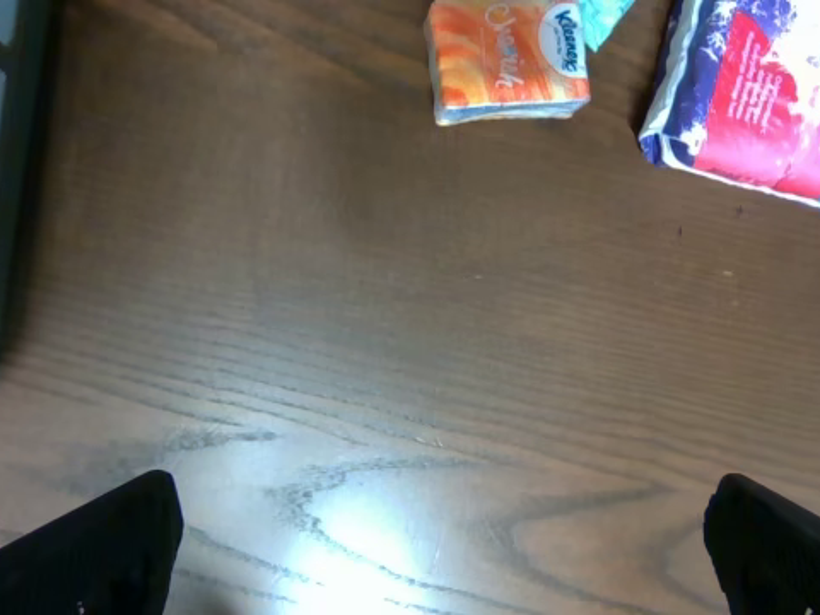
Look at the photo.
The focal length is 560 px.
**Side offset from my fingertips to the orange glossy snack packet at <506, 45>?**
Right 3.1 centimeters.

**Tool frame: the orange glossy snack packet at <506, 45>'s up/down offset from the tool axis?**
Up 6.9 centimeters.

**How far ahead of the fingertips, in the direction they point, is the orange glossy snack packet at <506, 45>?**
Approximately 21.2 centimeters.

